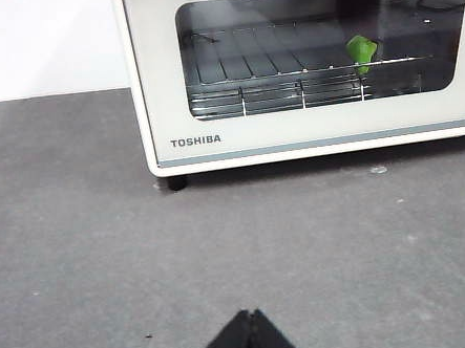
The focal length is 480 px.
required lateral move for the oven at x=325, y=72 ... right
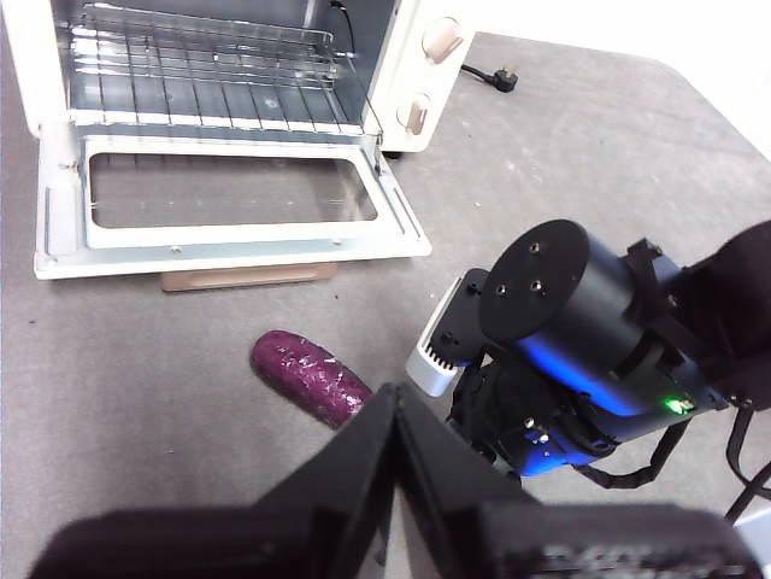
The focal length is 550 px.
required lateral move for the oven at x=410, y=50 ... right
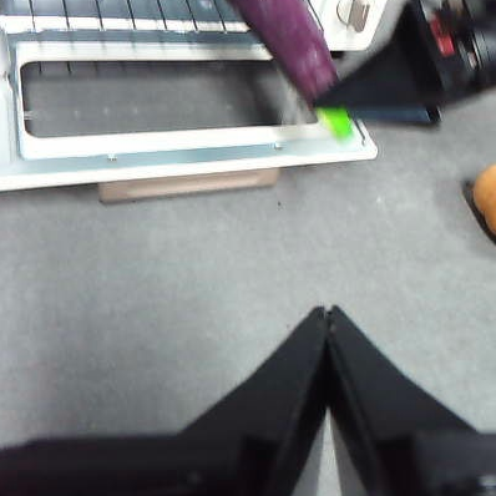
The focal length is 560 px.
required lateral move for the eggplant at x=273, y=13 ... left
